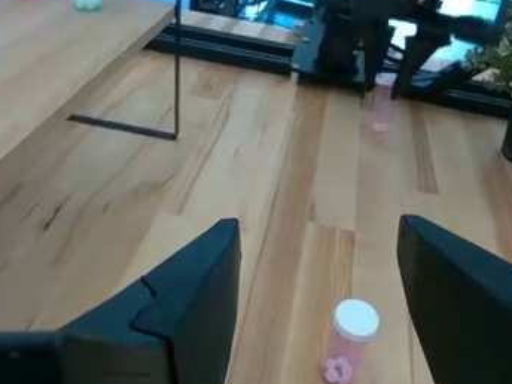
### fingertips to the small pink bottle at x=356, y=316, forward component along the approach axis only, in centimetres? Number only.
14.2

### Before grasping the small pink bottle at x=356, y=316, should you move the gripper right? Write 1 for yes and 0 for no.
1

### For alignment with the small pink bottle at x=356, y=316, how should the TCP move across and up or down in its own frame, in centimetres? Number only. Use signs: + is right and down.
3.9, 13.4

